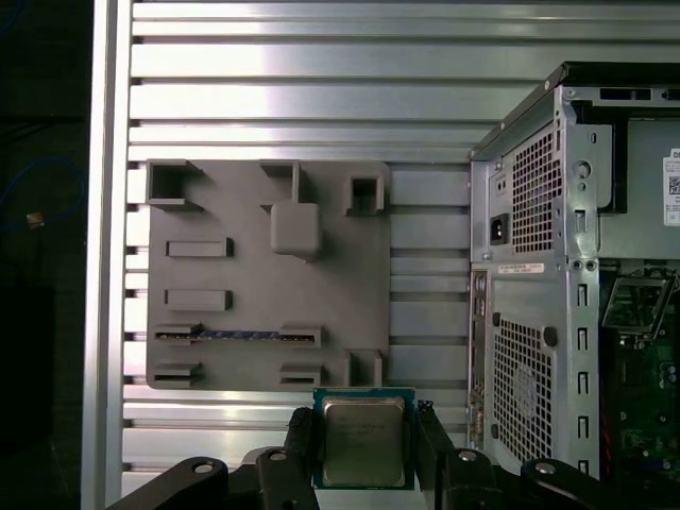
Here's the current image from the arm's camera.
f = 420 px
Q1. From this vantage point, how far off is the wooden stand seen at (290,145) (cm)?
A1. No wooden stand in this image

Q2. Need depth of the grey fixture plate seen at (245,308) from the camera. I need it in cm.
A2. 37.8

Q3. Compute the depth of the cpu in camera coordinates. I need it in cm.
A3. 15.0

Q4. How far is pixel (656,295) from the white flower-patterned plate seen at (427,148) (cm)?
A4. No white flower-patterned plate in view

